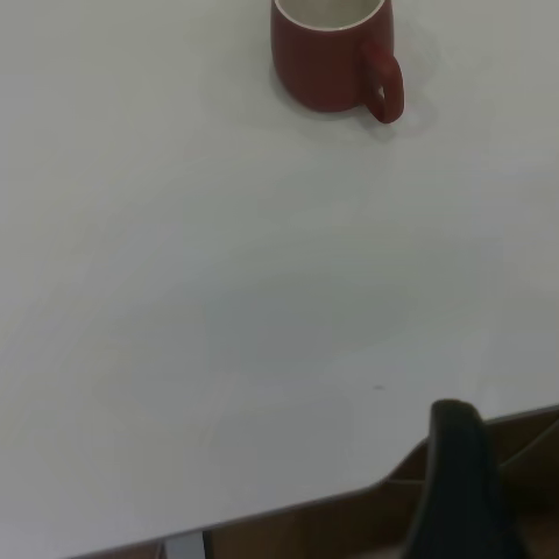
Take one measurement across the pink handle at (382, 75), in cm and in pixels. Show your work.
Real size ~ 5.6 cm
Edges: (381, 47), (385, 123)
Apparent size = sqrt((385 - 381)**2 + (123 - 47)**2) = 76 px
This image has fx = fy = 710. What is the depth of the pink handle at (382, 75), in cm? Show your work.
Depth = focal length * real size / apparent size = 710 * 5.6 / 76 = 52.3 cm
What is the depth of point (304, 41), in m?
0.497
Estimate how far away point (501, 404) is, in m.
0.462
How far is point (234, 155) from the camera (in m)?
0.540
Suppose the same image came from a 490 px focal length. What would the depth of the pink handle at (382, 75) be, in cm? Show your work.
Depth = focal length * real size / apparent size = 490 * 5.6 / 76 = 36.1 cm
